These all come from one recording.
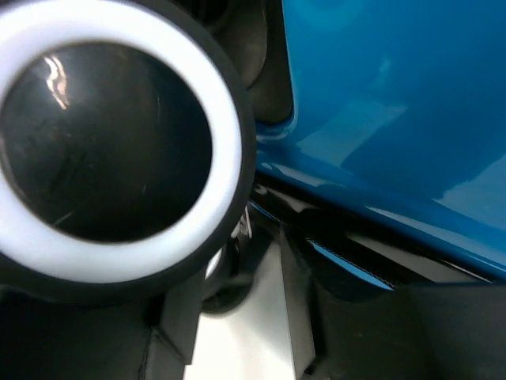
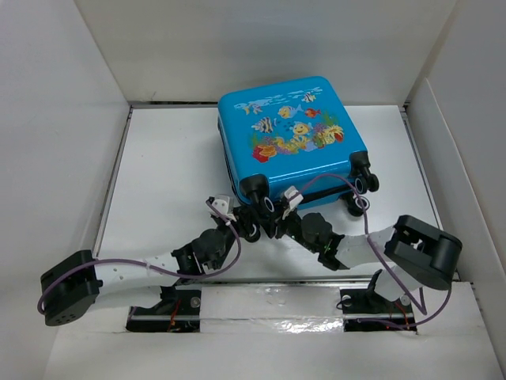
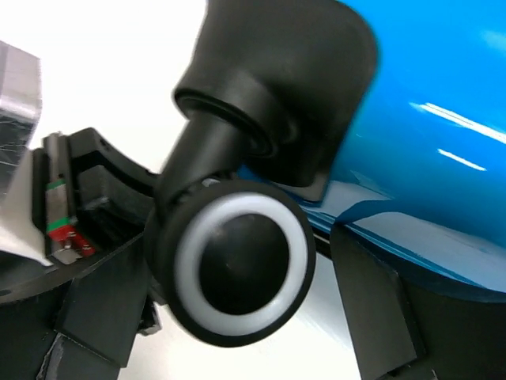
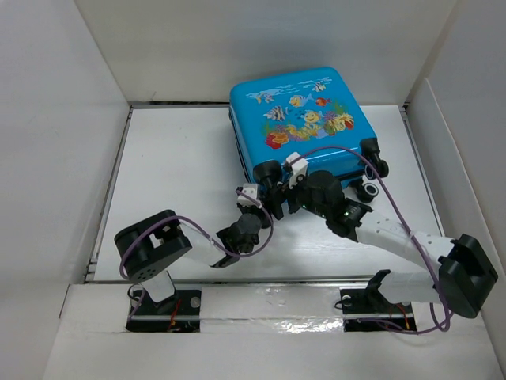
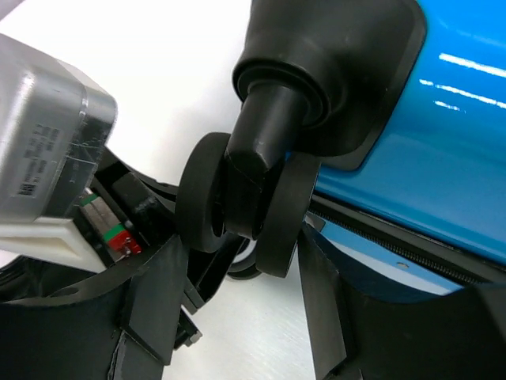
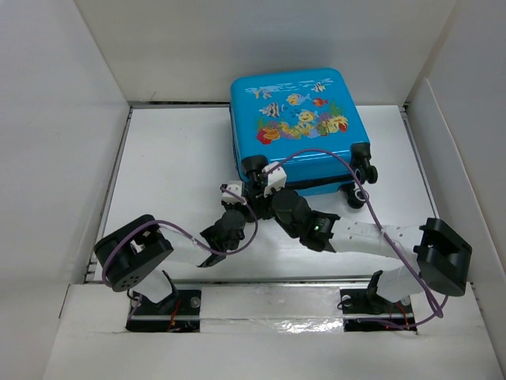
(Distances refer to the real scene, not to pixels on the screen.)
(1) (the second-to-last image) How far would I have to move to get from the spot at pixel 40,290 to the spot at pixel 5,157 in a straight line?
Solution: 7.8 cm
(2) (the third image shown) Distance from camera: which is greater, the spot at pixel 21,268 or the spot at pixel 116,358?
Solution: the spot at pixel 21,268
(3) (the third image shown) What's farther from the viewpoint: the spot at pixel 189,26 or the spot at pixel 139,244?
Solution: the spot at pixel 189,26
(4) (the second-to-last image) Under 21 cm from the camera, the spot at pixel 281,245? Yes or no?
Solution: yes
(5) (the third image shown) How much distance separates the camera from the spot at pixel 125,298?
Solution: 11.2 cm
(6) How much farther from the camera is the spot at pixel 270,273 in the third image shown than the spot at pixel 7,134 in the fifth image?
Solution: 3.1 cm
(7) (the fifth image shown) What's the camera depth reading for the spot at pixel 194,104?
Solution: 37.3 cm
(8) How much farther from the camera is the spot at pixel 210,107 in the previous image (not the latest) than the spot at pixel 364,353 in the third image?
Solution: 26.6 cm
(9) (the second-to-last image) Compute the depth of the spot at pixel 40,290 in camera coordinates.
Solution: 12.9 cm
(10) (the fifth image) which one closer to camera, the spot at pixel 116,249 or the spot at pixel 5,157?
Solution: the spot at pixel 5,157
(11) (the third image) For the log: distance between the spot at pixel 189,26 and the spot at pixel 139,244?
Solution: 34.7 cm
